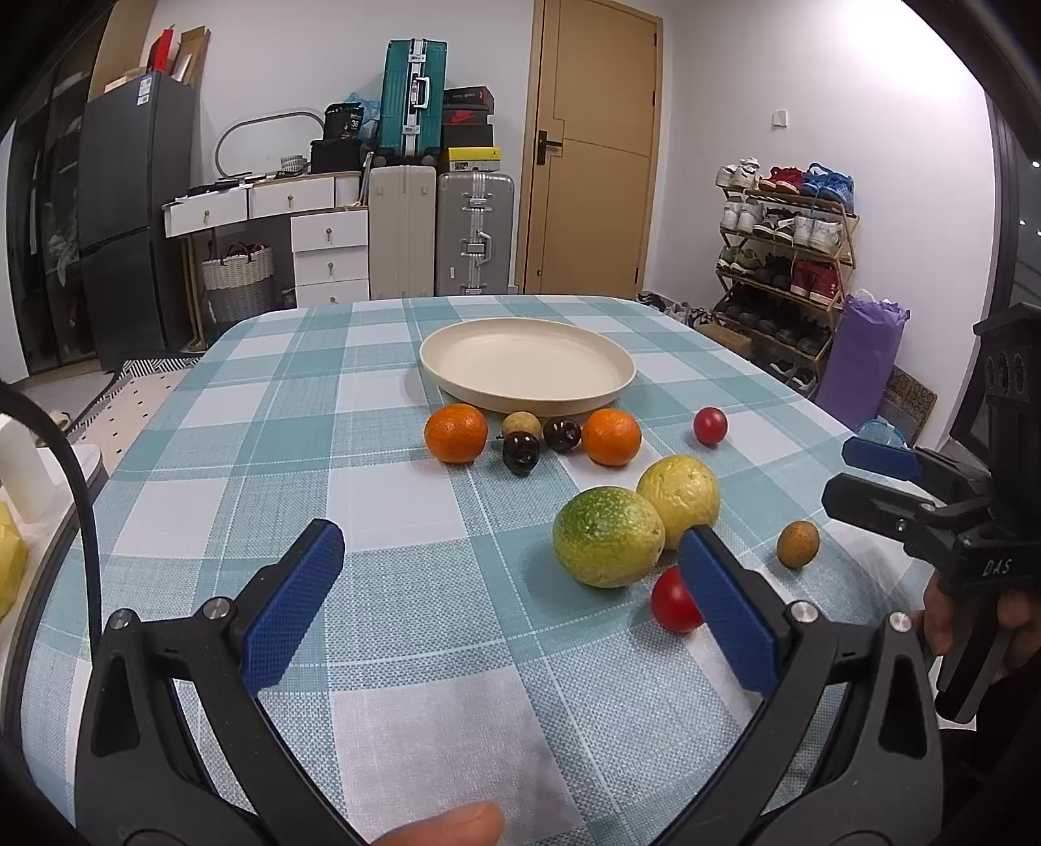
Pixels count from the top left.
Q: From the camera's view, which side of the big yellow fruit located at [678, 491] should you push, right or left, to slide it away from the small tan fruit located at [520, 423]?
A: Left
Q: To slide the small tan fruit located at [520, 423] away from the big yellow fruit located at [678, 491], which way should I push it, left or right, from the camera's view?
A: Left
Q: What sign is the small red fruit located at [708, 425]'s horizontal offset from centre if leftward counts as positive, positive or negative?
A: Negative
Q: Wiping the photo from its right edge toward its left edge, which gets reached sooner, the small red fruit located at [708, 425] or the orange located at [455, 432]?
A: The small red fruit
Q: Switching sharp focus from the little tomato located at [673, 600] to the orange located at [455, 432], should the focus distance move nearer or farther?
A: Farther
